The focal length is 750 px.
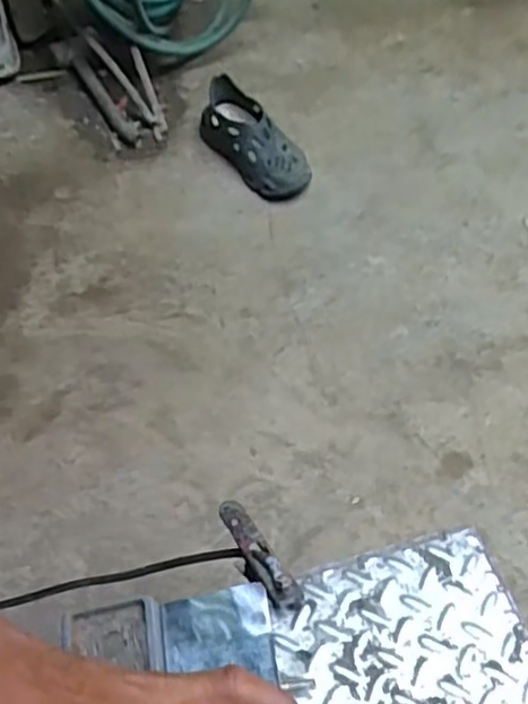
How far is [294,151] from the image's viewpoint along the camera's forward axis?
1.42m

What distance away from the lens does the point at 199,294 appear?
1275 millimetres

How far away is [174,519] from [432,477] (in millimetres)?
361

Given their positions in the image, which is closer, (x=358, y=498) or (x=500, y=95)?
(x=358, y=498)

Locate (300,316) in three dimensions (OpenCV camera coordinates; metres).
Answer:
(0.057, -0.044, 1.211)

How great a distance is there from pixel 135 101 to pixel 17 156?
250mm

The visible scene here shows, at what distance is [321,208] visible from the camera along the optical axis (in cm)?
139.8

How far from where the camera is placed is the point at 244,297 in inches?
49.43

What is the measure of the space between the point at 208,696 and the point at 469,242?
3.912 feet

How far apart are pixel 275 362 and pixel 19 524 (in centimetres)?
44.3

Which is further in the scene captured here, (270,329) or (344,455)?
(270,329)

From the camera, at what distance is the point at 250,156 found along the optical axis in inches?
55.14

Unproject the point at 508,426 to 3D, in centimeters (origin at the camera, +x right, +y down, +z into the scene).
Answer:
(35.3, 11.4, 108.7)

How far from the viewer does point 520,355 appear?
3.856ft

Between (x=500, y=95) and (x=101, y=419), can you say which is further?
(x=500, y=95)

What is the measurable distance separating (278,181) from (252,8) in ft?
2.06

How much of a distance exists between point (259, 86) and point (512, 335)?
0.77 metres

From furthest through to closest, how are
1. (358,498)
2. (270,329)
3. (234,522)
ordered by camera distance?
1. (270,329)
2. (358,498)
3. (234,522)

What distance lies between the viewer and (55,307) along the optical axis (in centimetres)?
124.3

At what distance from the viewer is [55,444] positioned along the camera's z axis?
106.7 centimetres

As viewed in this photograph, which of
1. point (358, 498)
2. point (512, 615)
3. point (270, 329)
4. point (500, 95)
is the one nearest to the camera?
point (512, 615)

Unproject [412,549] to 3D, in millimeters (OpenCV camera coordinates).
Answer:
(128, 172, 626)

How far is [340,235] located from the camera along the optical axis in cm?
135.9
